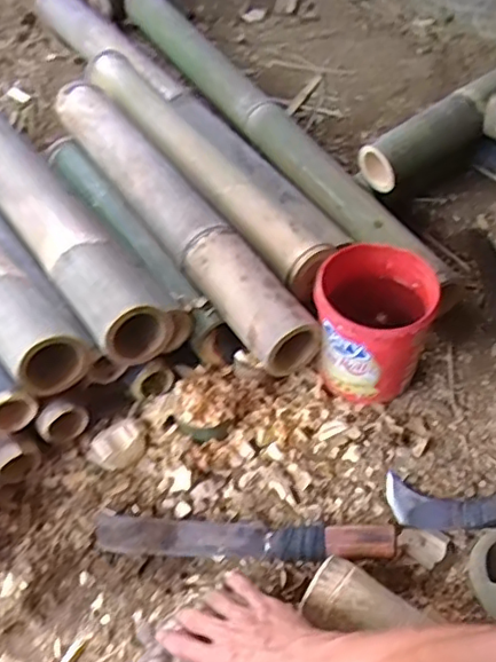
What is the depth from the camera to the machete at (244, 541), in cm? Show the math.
Opposite edges: (96, 533), (397, 546)
Actual size across the view ≈ 33.3 cm
Size in the image = √((397 - 96)² + (546 - 533)²) = 301 px
Focal length ≈ 660 px
Distance from the camera = focal length × actual size / size in the image = 660 × 33.3 / 301 = 73.0 cm
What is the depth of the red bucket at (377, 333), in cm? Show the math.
Opposite edges: (378, 244), (378, 403)
Actual size across the view ≈ 20.2 cm
Size in the image = 403 - 244 = 159 px
Distance from the camera = focal length × actual size / size in the image = 660 × 20.2 / 159 = 83.8 cm
